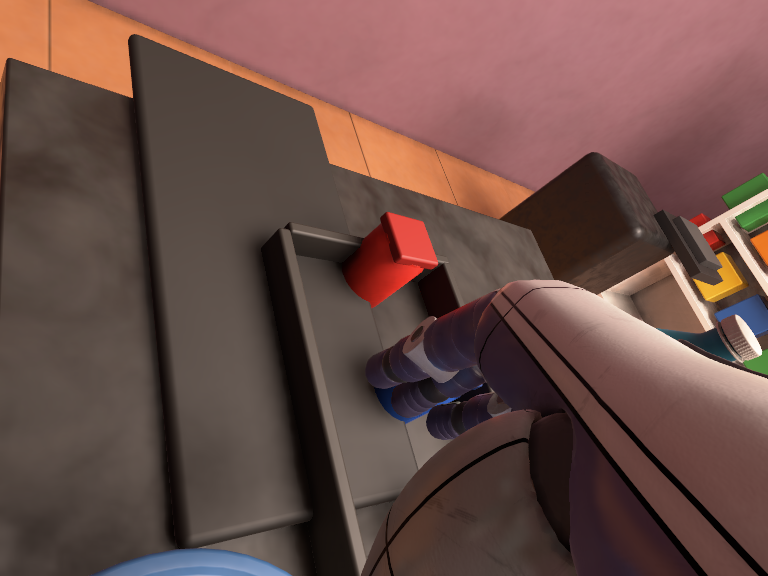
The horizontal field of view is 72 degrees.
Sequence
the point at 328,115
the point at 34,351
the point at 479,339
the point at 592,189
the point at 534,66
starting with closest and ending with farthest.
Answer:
the point at 479,339 < the point at 34,351 < the point at 592,189 < the point at 328,115 < the point at 534,66

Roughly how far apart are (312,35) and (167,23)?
476 mm

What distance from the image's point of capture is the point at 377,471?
0.910 feet

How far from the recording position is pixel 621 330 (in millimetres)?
90

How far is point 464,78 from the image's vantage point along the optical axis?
7.332 feet

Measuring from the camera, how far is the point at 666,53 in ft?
8.02

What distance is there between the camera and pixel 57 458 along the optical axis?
0.20 meters

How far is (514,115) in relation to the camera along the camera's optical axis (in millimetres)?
2540

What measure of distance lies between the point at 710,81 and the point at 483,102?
1305 mm

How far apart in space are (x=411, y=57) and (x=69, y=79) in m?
1.96

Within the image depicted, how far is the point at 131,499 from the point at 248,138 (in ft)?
0.75

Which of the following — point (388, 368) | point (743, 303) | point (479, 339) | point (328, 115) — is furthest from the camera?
point (743, 303)

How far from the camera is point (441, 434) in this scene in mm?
206

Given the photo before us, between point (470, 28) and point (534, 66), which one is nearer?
point (470, 28)

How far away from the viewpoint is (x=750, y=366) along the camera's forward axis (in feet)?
8.05

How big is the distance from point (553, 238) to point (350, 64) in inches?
40.45

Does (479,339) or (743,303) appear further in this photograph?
(743,303)

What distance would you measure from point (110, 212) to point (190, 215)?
0.125 feet

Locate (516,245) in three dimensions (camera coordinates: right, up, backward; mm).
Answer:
(141, 45, -558)

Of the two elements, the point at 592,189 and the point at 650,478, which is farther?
the point at 592,189

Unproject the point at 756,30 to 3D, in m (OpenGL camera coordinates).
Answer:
(1.757, 1.215, -2.473)

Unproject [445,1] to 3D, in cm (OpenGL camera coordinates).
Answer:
(22.0, 102.7, -187.8)

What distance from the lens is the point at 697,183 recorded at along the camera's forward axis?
375.5cm
